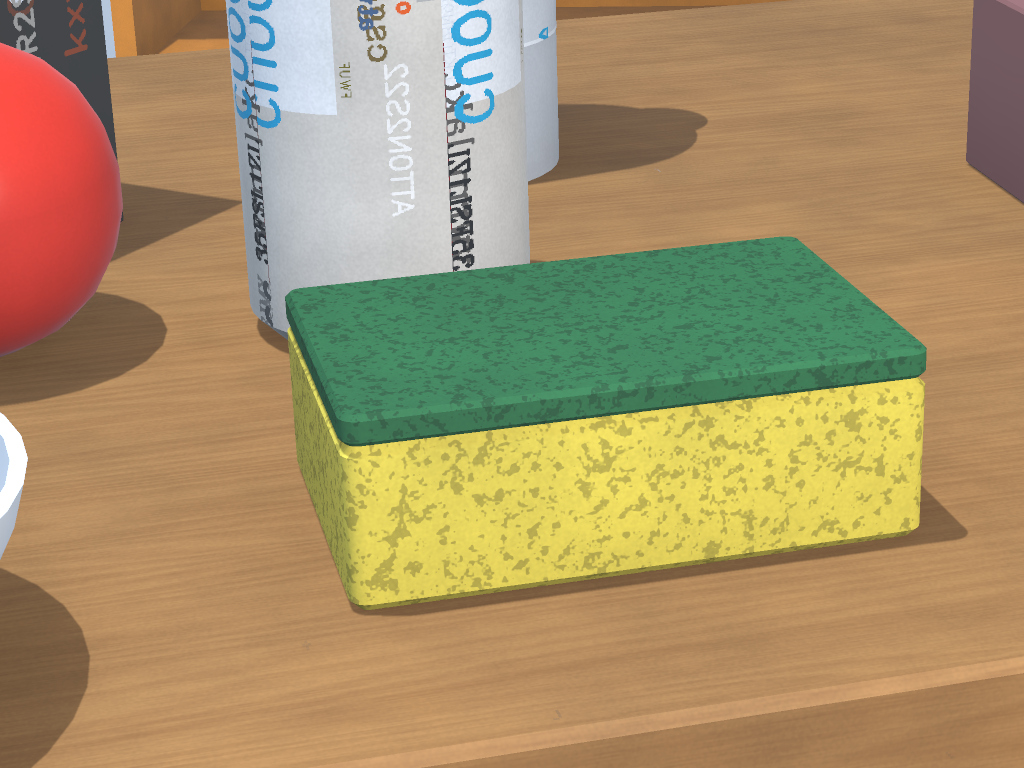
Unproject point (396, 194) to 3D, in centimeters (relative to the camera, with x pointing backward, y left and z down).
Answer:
(-48.7, 2.6, -4.2)

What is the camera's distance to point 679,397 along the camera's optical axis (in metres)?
0.388

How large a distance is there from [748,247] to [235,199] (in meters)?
0.220

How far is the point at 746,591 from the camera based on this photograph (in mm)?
393

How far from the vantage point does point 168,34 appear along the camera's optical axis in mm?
1700

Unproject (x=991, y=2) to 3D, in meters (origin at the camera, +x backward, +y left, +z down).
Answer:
(-0.609, -0.134, -0.107)

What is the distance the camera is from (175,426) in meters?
0.474

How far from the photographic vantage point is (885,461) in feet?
1.323

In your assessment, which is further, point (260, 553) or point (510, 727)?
point (260, 553)

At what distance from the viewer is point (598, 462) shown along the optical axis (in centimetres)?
38.9

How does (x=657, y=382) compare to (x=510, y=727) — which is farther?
(x=657, y=382)

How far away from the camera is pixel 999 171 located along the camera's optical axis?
2.019 feet

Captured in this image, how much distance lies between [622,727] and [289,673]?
2.32 inches

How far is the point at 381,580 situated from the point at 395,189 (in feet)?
0.416

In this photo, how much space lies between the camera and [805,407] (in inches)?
15.56

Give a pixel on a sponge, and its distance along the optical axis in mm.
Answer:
(600, 418), 388 mm

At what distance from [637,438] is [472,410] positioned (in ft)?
0.103
